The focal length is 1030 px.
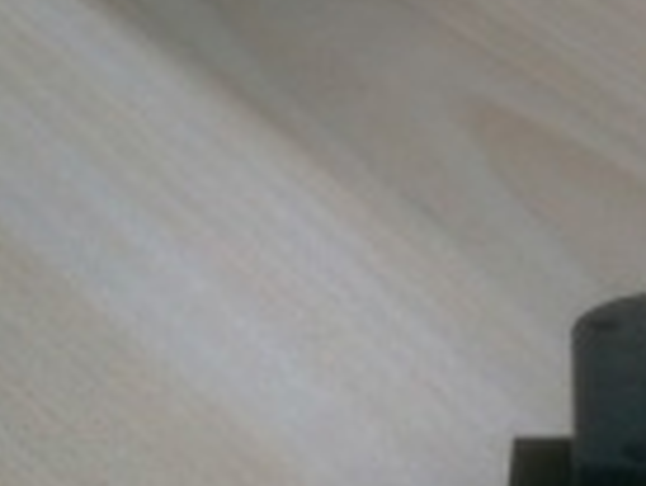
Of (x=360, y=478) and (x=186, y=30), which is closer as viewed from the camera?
(x=360, y=478)

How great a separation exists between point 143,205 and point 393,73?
0.05 meters

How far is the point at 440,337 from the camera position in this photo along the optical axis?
0.15 metres

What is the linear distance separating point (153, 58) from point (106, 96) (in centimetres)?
1.1

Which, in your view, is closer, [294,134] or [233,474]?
[233,474]

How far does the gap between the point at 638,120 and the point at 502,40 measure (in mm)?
29

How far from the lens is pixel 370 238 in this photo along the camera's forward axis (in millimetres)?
163

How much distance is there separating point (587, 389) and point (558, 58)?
108 millimetres

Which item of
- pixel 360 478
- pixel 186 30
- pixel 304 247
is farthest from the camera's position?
pixel 186 30

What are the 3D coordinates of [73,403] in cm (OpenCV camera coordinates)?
(-3.3, 2.3, 15.4)

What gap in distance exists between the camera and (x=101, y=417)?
0.15 metres

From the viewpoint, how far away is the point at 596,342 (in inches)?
3.61

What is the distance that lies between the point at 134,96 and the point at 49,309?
4.1 cm

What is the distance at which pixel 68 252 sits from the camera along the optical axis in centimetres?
16.8

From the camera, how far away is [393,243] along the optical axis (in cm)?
16.2

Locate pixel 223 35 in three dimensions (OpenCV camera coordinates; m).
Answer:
(-0.016, -0.036, 0.190)

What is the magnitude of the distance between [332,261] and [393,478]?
1.45 inches

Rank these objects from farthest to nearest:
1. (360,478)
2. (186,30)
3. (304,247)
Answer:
(186,30)
(304,247)
(360,478)

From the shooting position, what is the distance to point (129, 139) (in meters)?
0.18

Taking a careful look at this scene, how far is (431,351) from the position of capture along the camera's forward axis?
5.94 inches

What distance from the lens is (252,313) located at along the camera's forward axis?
0.520ft

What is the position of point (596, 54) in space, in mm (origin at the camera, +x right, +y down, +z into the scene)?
(49, -34, 180)

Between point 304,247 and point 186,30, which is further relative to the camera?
point 186,30
